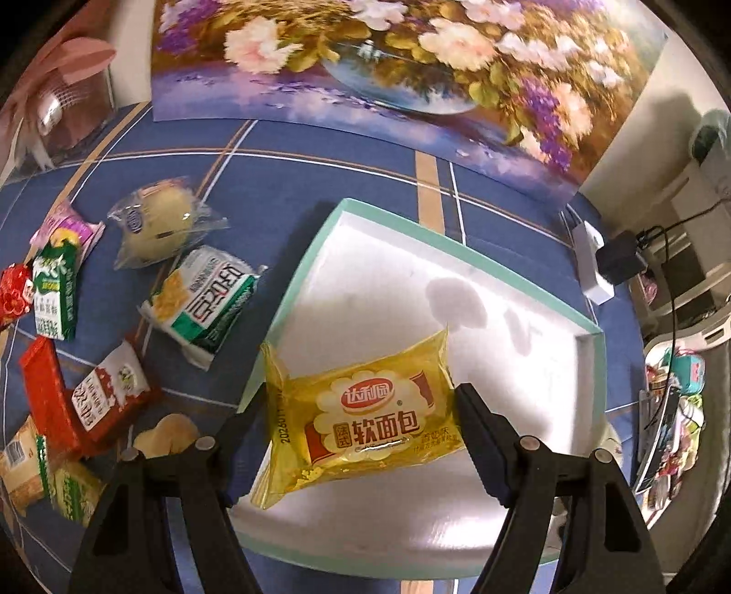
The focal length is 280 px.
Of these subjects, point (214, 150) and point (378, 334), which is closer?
point (378, 334)

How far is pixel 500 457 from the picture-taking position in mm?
65

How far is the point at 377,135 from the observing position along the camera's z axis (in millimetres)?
272

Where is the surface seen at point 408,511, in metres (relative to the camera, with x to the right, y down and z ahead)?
(0.029, 0.129, 0.149)

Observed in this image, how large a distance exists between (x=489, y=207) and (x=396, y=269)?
160mm

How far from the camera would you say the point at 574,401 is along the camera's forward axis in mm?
211

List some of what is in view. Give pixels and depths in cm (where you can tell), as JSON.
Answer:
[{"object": "yellow bread pack", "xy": [366, 421], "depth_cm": 9.5}, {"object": "green-and-white pack", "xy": [201, 302], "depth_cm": 14.6}, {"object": "floral painting", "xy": [389, 60]}, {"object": "green carton-style pack", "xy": [53, 293]}, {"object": "red-and-white pack", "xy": [110, 398]}, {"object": "red box", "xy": [44, 389]}]

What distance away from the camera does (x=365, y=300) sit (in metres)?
0.196

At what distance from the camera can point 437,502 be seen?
0.154m

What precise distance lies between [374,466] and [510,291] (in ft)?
0.630

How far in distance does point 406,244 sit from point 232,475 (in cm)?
19.2

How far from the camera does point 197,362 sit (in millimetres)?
139

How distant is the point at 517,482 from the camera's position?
0.058 metres

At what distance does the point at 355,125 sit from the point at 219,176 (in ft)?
0.517

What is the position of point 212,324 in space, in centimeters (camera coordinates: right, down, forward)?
(-8.7, 0.6, 14.3)

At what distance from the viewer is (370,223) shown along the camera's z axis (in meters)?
0.202

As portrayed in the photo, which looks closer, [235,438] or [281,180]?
[235,438]

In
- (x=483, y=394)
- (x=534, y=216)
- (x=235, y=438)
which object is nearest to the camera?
(x=235, y=438)
